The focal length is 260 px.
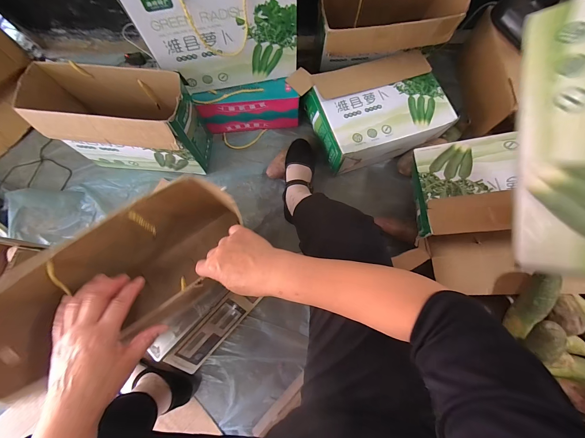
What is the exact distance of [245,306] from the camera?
0.71m

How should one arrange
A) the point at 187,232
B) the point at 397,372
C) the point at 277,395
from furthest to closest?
the point at 277,395 > the point at 187,232 > the point at 397,372

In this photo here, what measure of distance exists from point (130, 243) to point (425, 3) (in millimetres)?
1026

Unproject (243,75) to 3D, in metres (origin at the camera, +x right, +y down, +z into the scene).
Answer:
(-0.137, -0.403, 0.733)

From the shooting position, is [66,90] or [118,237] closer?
[118,237]

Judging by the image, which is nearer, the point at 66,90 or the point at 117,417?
the point at 117,417

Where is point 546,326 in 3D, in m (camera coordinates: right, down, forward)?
(0.467, 0.197, 0.480)

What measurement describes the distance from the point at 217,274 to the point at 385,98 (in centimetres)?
69.4

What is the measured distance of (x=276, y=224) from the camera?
2.611 feet

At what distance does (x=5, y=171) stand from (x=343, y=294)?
44.81 inches

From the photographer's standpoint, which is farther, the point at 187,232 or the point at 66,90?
the point at 66,90

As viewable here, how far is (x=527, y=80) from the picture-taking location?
35.7 centimetres

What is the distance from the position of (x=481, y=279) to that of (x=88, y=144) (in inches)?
42.13

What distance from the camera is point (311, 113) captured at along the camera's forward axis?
78.9cm

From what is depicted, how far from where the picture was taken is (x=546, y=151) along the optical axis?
0.32m

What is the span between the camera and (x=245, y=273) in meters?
0.31

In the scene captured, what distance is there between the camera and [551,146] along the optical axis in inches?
12.68

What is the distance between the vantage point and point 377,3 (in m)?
0.81

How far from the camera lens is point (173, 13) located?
55.2 cm

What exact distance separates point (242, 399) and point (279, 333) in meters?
0.18

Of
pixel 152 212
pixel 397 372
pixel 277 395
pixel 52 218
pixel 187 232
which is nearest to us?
pixel 397 372

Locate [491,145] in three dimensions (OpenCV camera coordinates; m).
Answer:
(0.482, -0.177, 0.634)

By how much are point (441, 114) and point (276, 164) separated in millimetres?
486
